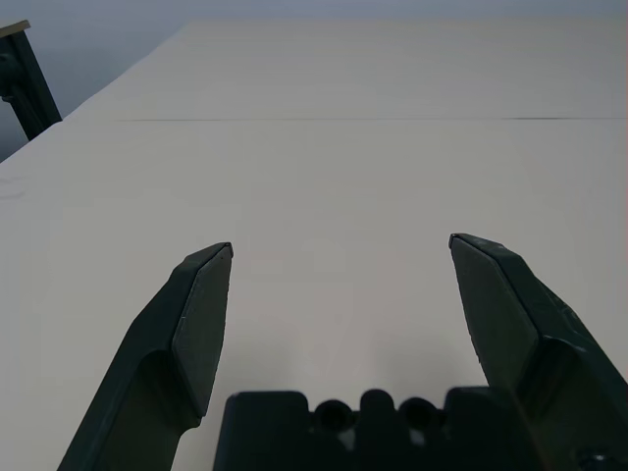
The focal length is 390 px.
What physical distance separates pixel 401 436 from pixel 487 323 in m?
0.051

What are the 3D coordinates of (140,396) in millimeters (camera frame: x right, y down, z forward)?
(-33, 30, 72)

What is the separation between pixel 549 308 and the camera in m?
0.080

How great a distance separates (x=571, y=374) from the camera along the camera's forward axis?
71 mm

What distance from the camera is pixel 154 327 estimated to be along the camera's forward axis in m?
0.080

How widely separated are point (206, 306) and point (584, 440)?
83 millimetres

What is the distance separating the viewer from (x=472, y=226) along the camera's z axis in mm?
262

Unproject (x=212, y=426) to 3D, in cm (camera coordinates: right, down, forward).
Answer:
(-4.2, 7.7, 15.6)

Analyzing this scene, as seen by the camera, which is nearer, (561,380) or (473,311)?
(561,380)

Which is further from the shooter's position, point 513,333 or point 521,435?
point 513,333

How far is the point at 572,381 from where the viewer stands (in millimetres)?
71

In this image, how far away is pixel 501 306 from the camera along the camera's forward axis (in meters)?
0.090

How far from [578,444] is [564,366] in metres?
0.013

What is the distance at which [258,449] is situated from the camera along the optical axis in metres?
0.056

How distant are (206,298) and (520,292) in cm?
7.5

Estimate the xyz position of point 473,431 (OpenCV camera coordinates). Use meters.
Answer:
(0.024, 0.029, 0.058)

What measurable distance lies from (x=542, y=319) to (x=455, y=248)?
44mm

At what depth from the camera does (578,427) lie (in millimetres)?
68

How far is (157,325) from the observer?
0.081 meters

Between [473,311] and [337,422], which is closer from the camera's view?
[337,422]

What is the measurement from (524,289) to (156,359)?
79mm
